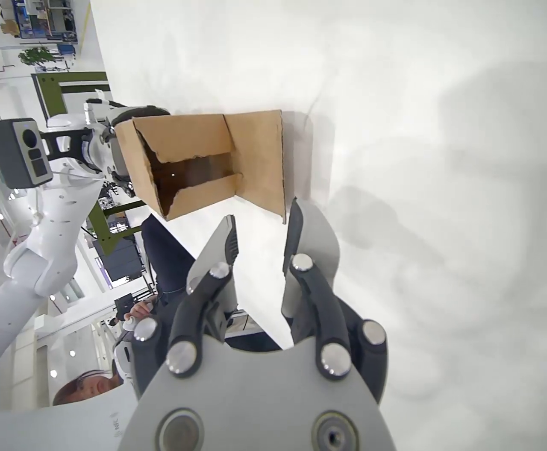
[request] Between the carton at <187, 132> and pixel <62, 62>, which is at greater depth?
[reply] pixel <62, 62>
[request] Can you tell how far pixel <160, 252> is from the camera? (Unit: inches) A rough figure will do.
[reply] approx. 28 inches
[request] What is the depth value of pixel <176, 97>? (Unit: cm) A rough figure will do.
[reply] approx. 26 centimeters
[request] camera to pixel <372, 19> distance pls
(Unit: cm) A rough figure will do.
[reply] approx. 8 centimeters
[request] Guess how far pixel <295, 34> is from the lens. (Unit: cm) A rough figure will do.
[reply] approx. 11 centimeters
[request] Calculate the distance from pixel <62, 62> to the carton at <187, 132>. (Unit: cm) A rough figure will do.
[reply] approx. 718 centimeters
